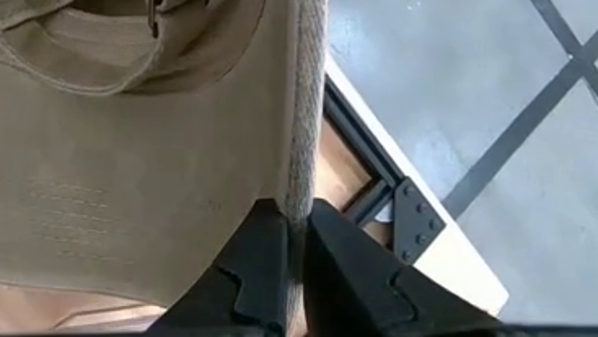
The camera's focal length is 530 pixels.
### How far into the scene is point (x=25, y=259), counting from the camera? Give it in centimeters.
Roughly 16 cm from the viewpoint.

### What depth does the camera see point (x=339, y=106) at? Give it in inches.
It's 18 in away.

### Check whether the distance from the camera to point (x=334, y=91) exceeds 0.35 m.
yes

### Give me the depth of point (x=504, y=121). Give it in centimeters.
It's about 162 cm away.

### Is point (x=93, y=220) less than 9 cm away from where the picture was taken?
no

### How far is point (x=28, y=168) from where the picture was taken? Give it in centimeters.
About 15 cm.

